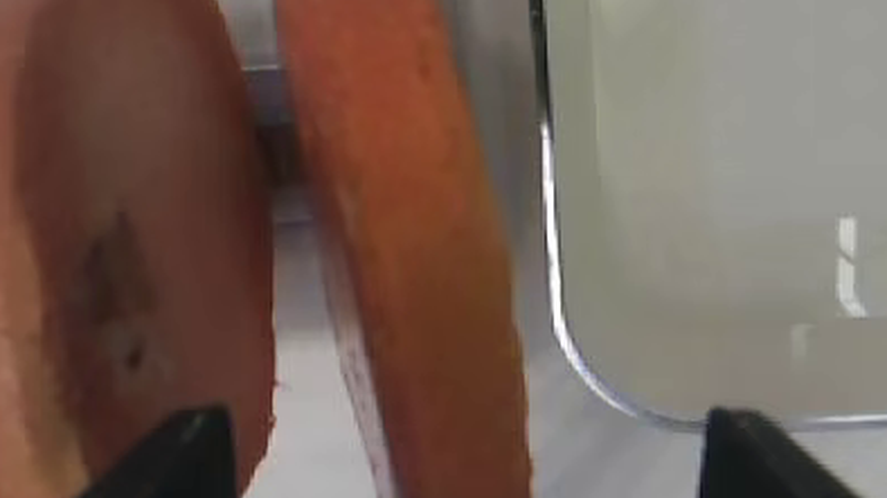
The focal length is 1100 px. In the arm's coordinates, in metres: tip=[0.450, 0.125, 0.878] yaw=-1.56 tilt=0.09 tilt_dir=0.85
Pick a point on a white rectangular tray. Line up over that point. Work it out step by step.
White rectangular tray: pixel (575, 271)
Spot straight below the gripper: (471, 419)
Error right in the image ~ 0.017 m
Error up in the image ~ -0.018 m (measured parallel to the ground, though from here the point appears above the landing spot)
Image right, in the arm's axes = (cos(yaw), sin(yaw)) = (cos(-1.56), sin(-1.56)) = (0.011, -1.000)
Image up, in the arm's axes = (-sin(yaw), cos(yaw)) = (1.000, 0.011)
Move = error right * image right + error up * image up = 0.017 * (0.011, -1.000) + (-0.018) * (1.000, 0.011) = (-0.018, -0.017) m
Goal = tip + move = (0.450, 0.125) + (-0.018, -0.017) = (0.432, 0.108) m
Distance to move = sqrt((-0.018)**2 + (-0.017)**2) = 0.025 m
Lined up to begin with (within 0.02 m)? 0.025 >= 0.02, so no
